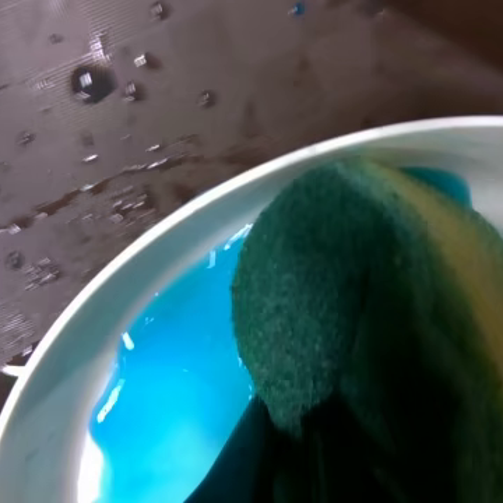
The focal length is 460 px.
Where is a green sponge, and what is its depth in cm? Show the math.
Pixel: (391, 313)
Edges: (392, 457), (491, 228)
Apparent size = √((491 − 392)² + (457 − 228)²) = 249 px
True size ≈ 4.9 cm
Distance = focal length × true size / apparent size = 460 × 4.9 / 249 = 9.1 cm
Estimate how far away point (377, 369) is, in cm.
8.5
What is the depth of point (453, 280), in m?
0.08
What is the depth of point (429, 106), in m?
0.09
